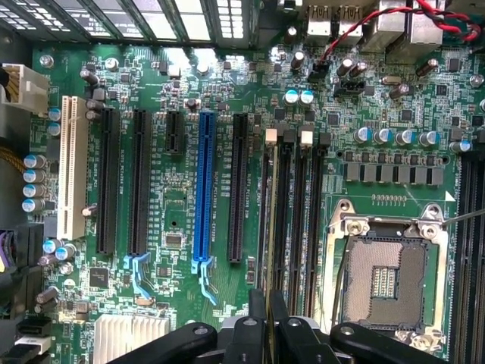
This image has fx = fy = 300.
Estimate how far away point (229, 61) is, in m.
0.19
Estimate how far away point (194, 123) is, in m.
0.19
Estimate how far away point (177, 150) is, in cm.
18.3
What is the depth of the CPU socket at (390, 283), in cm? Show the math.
Physical size ≈ 5.1 cm
Edge pixels: (343, 279), (423, 286)
Size in pixels = sqrt((423 - 343)^2 + (286 - 279)^2) = 80 px
Distance from the camera = focal length * physical size / size in pixels = 300 * 5.1 / 80 = 19.1 cm
